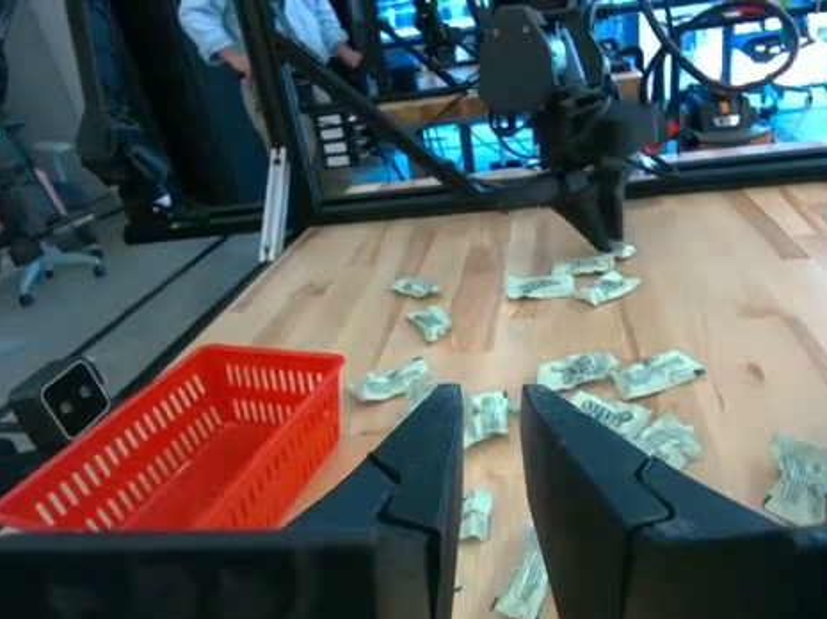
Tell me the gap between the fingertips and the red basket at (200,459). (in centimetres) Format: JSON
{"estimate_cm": 30.9}
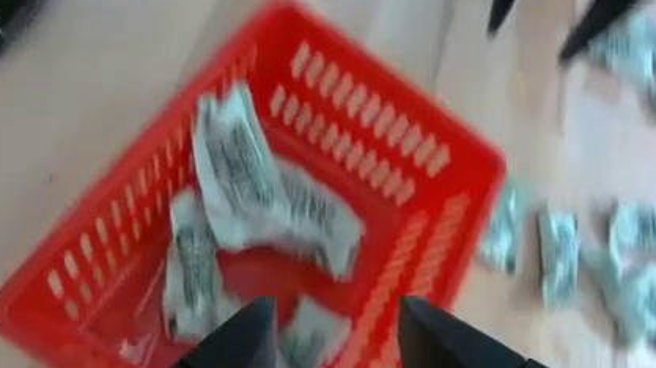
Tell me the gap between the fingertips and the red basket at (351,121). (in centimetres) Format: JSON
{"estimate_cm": 12.7}
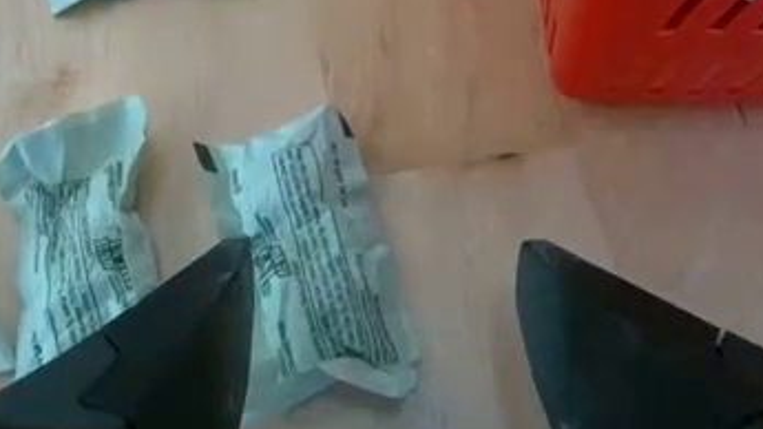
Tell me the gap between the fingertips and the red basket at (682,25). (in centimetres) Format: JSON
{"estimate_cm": 5.6}
